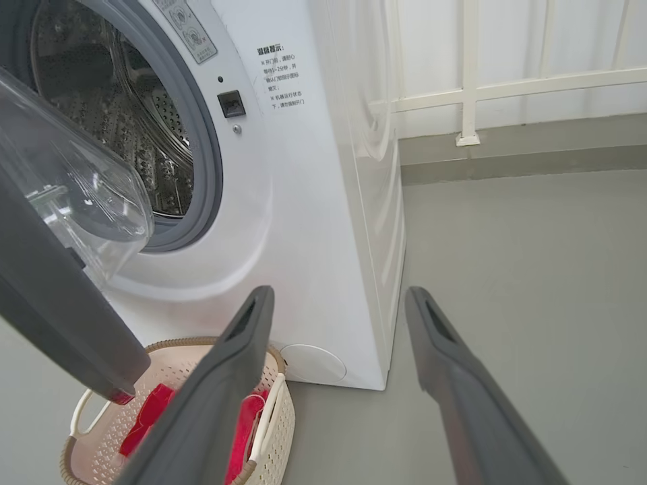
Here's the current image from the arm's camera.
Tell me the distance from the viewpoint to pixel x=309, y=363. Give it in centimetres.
52.8cm.
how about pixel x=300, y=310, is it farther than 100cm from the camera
No.
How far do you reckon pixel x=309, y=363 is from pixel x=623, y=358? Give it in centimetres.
49.8cm.
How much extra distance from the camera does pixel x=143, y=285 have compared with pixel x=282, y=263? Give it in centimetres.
12.9cm.
